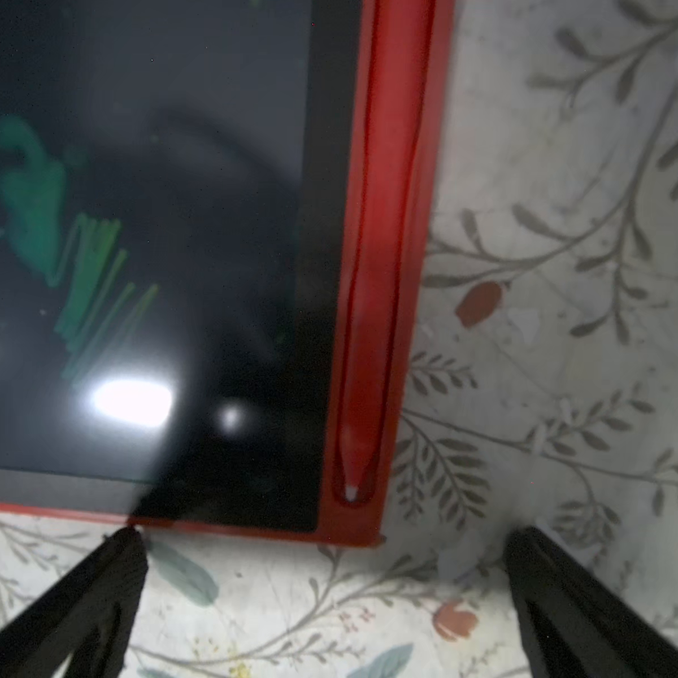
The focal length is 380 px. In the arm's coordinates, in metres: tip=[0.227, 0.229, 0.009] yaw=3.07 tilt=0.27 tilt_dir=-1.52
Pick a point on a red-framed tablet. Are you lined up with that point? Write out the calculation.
Red-framed tablet: pixel (117, 246)
Going straight down, the gripper lands at: (334, 547)
Offset right in the picture ≈ -0.044 m
Offset up in the picture ≈ 0.069 m
Picture right, in the arm's axes = (cos(yaw), sin(yaw)) = (cos(3.07), sin(3.07)) = (-0.997, 0.072)
Picture up, in the arm's axes = (-sin(yaw), cos(yaw)) = (-0.072, -0.997)
Move = offset right × picture right + offset up × picture up = -0.044 × (-0.997, 0.072) + 0.069 × (-0.072, -0.997) = (0.039, -0.072) m
Target = tip + move = (0.227, 0.229) + (0.039, -0.072) = (0.266, 0.157) m
Distance to move = √(0.039² + (-0.072)²) = 0.082 m
Lined up (within 0.02 m)? 0.082 ≥ 0.02, so no
